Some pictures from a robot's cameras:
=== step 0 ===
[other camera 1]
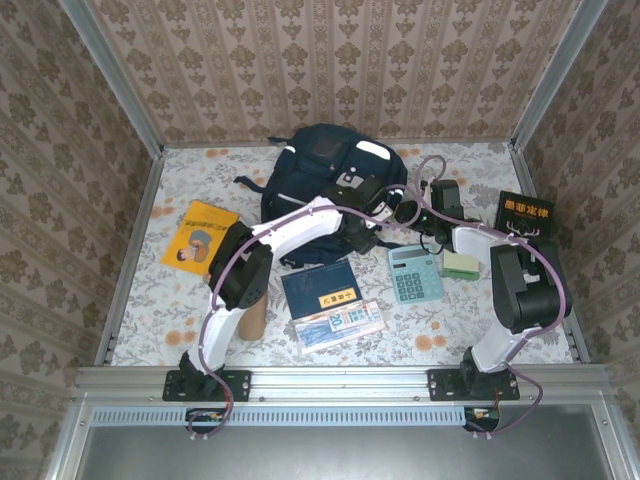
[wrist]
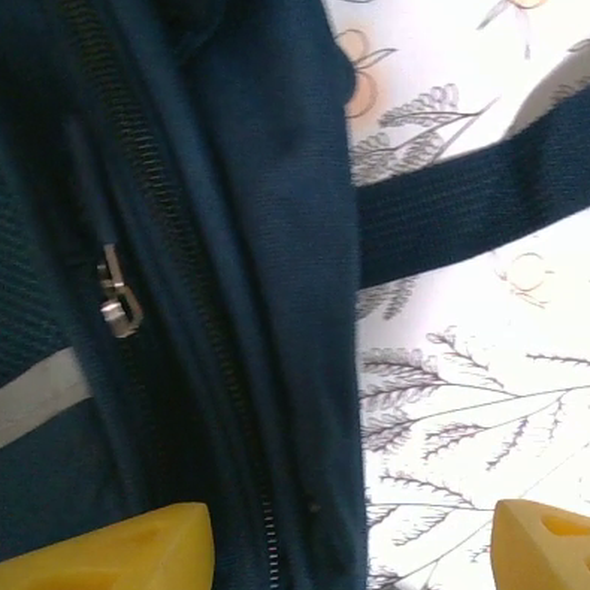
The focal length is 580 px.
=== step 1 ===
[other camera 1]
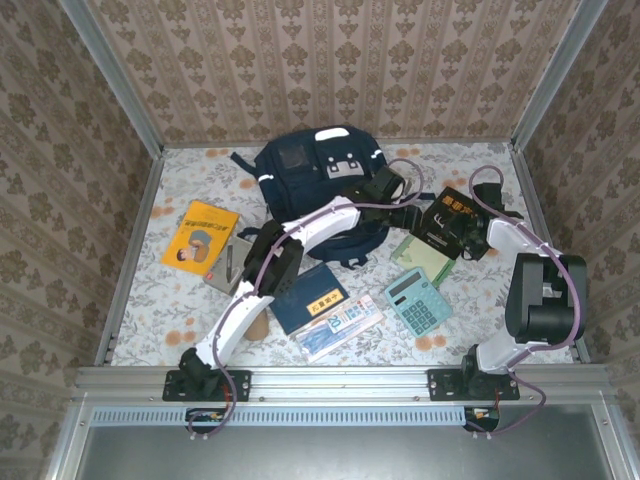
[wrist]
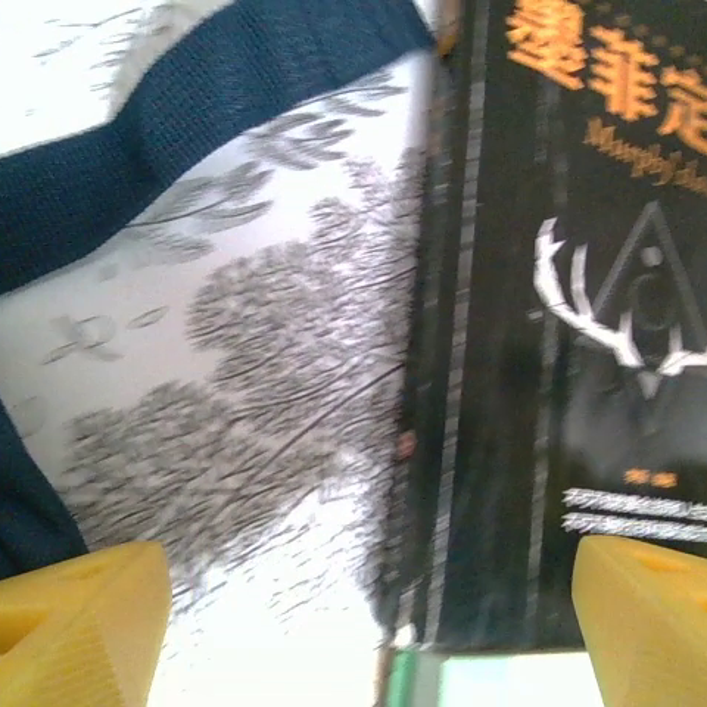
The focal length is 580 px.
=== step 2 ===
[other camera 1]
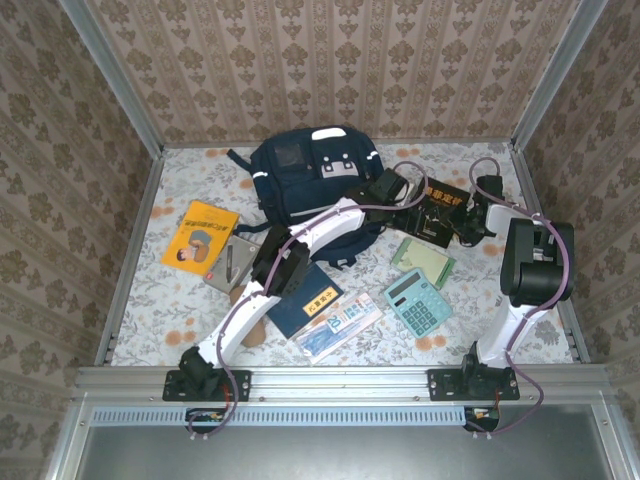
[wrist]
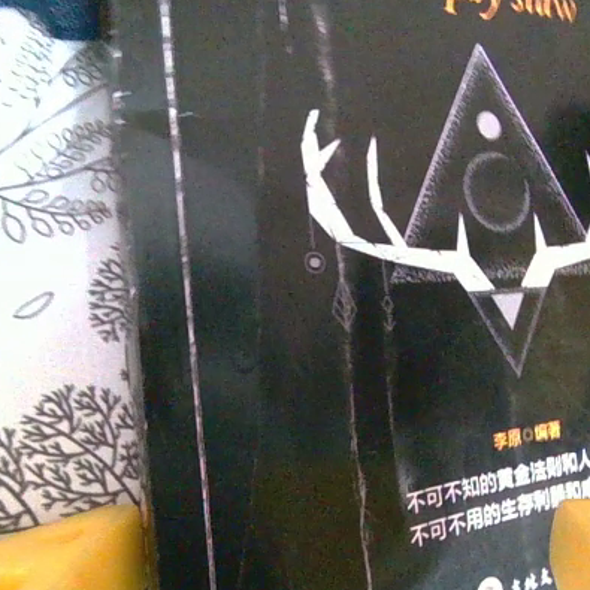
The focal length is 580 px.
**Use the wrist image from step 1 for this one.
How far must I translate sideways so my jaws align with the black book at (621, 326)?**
About 7.1cm right, I think.

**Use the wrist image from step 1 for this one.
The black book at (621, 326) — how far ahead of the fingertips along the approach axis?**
About 7.8cm.

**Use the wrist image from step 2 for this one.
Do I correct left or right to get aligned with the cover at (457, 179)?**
Confirmed: right.

